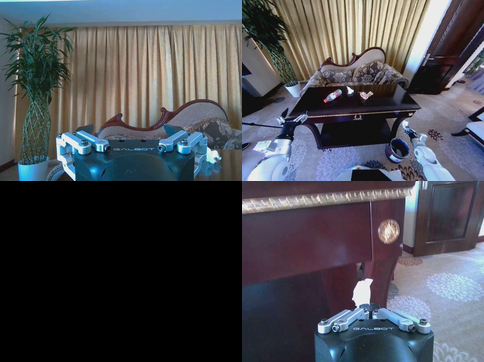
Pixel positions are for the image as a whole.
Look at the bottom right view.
farther of the gold round emblem at (389, 231) and the dark door at (448, 215) ... dark door
the spot at pixel (325, 219) depth estimate (centimeters) ... 23
extra camera distance the spot at pixel (441, 247) compared to the spot at pixel (362, 243) (centimeters) ... 160
camera range gap the spot at pixel (463, 202) over the spot at pixel (264, 232) (centimeters) ... 144
the spot at pixel (422, 240) camera range (centimeters) ... 180
